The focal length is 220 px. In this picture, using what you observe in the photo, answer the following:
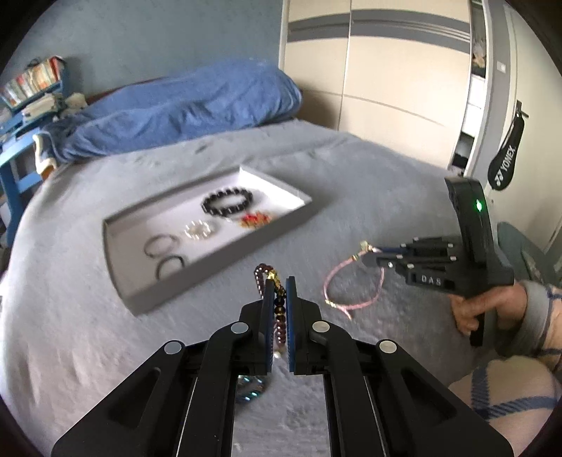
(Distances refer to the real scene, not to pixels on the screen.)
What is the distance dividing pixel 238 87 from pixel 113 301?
109.2cm

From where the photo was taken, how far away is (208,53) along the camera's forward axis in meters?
1.239

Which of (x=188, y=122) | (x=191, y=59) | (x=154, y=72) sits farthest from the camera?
(x=191, y=59)

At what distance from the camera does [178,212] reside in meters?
0.344

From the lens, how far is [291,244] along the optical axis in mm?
297

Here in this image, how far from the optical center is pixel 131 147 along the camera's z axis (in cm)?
72.0

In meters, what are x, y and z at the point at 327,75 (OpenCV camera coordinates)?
(0.368, -1.248, 1.370)

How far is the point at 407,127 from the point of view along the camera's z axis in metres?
1.069

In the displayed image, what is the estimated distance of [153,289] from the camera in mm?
184

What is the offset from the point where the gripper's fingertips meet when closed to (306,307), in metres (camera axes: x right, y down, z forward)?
(0.011, -0.001, -0.039)

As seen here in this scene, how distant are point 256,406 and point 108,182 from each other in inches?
25.10

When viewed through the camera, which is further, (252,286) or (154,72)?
(154,72)

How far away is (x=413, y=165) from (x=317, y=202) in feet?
1.549

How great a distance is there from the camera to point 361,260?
277 mm

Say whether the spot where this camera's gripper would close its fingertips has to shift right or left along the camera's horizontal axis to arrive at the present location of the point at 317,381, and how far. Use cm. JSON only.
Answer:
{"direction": "right", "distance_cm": 3.2}

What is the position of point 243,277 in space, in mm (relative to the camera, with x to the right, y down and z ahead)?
(-44, 52, 248)

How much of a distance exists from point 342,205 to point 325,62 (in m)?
1.626

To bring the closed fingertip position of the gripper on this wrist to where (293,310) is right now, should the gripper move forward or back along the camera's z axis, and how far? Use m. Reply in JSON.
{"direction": "back", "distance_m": 0.041}

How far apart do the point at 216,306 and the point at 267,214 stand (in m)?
0.179

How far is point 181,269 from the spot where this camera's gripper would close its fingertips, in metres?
0.124

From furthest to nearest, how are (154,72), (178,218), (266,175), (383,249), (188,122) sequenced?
(154,72), (188,122), (266,175), (178,218), (383,249)

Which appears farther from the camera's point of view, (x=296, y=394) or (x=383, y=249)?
(x=383, y=249)

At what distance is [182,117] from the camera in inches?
32.02

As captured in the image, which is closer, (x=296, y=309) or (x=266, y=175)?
(x=296, y=309)

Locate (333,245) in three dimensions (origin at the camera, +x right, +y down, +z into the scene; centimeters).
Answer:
(7.4, 1.9, 30.0)

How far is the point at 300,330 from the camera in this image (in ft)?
0.248

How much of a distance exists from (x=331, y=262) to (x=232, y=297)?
131 mm
